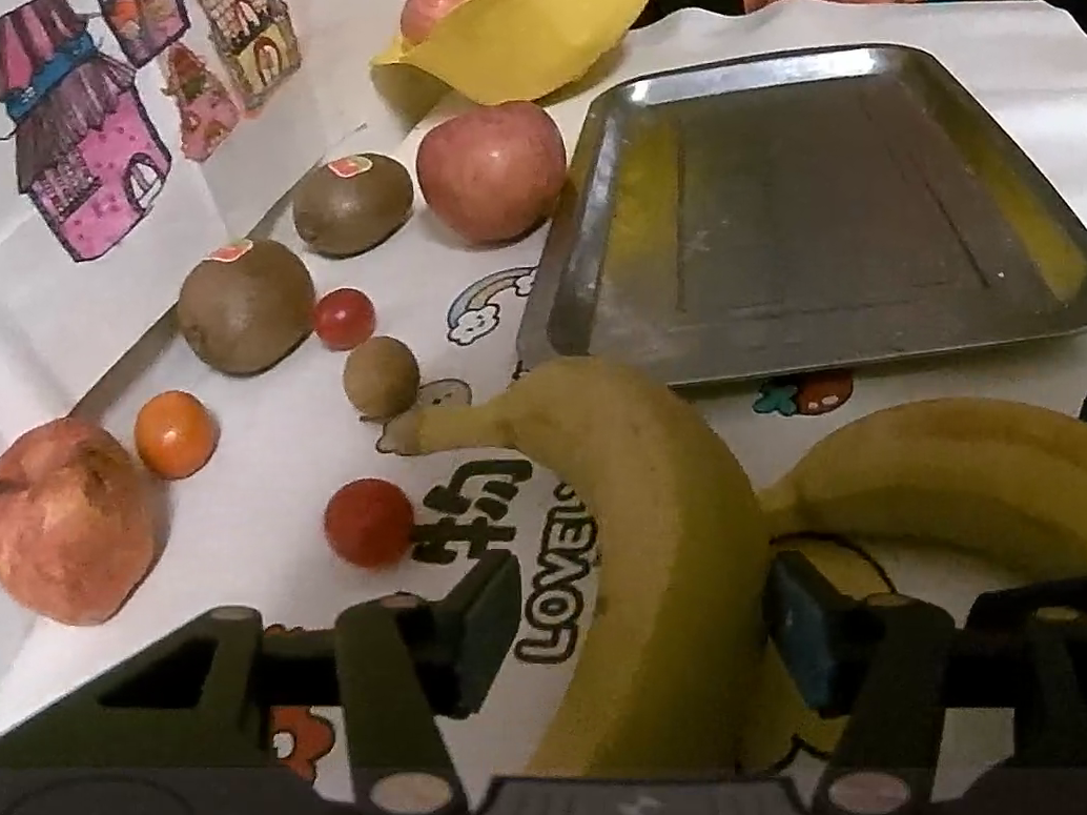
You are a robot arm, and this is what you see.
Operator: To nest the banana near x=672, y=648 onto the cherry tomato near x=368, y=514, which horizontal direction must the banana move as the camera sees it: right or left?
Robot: Left
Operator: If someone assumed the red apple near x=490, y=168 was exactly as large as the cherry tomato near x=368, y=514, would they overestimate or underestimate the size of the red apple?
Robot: Underestimate
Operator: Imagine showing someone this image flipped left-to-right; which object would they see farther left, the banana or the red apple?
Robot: The banana
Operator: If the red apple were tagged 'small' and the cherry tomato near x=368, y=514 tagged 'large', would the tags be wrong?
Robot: Yes
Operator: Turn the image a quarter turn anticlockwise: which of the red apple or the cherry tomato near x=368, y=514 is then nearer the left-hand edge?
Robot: The red apple
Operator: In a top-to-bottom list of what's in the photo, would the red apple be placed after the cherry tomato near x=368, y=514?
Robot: No
